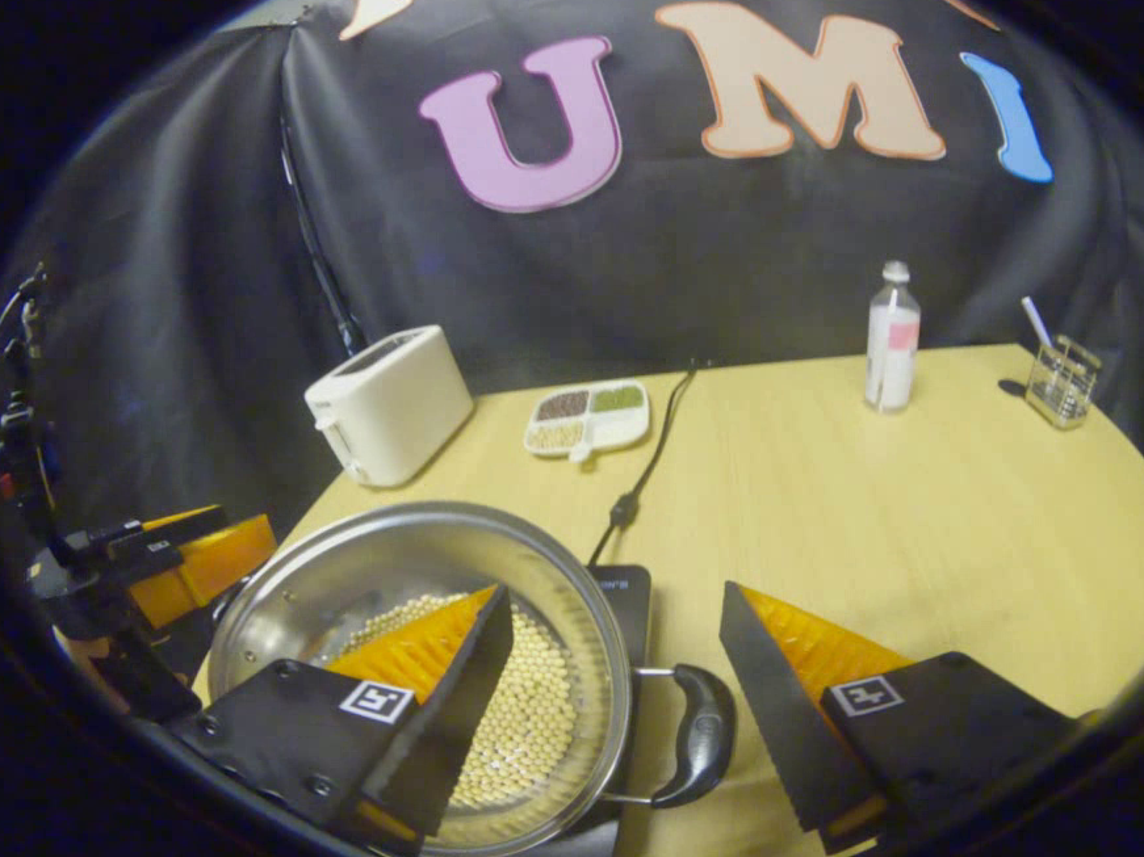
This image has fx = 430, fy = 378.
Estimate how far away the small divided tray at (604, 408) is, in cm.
54.8
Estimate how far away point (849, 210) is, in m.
0.454
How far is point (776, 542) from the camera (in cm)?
33.1
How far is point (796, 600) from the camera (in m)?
0.274
